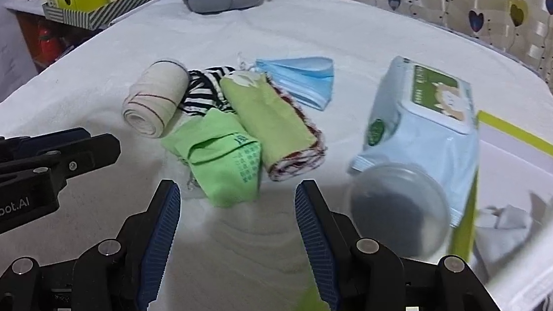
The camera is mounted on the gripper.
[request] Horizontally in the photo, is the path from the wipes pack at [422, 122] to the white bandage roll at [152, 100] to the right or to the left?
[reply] left
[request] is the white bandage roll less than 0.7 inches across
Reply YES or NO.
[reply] NO
